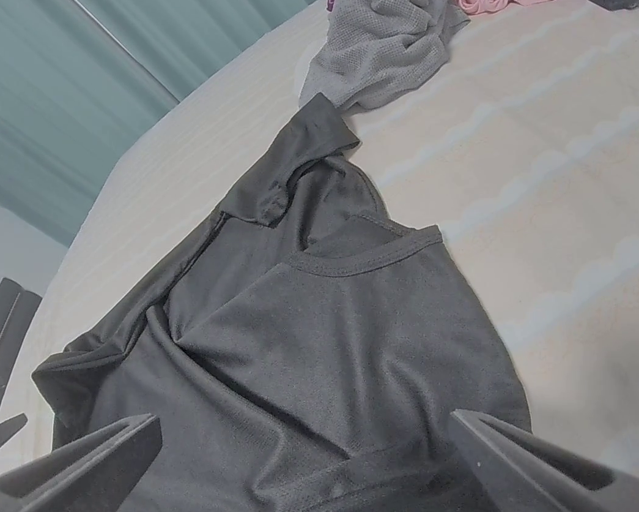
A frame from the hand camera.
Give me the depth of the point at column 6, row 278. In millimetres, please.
1603
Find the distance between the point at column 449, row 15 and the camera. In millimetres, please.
320
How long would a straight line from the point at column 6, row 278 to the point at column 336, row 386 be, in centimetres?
261.9
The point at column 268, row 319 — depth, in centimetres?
22.8
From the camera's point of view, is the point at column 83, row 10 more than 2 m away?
No.
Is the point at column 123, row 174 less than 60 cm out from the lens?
No.
